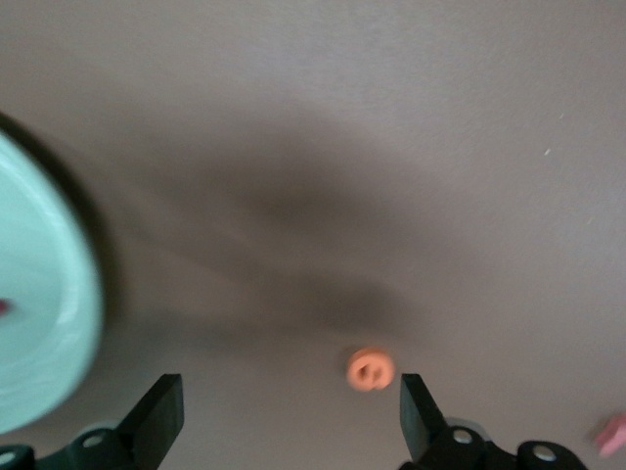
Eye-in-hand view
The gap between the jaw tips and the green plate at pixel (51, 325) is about 0.15m.
